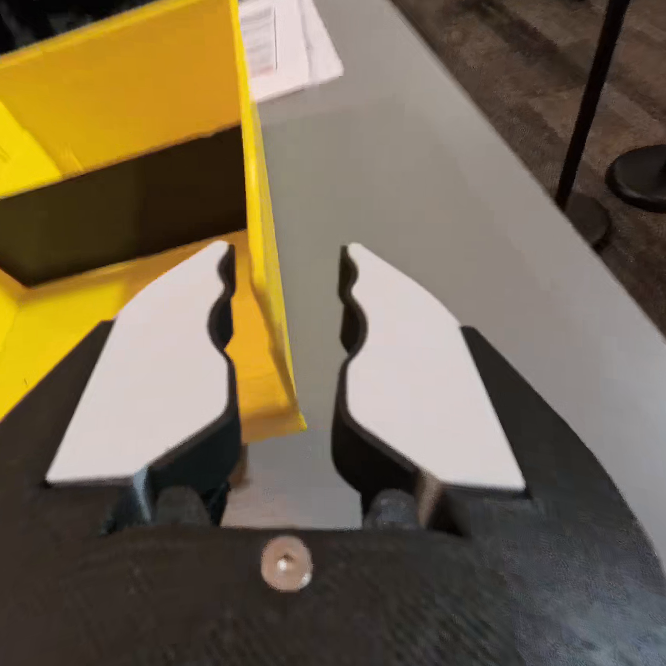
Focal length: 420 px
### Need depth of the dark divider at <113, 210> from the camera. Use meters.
0.239 meters

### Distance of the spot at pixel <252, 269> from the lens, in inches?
5.2 inches

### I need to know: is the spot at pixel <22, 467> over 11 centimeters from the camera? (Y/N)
N

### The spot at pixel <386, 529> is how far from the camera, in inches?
2.4 inches

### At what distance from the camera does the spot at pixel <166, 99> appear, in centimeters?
30.9 centimeters

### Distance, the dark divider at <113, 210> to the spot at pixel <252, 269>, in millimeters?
163 millimeters

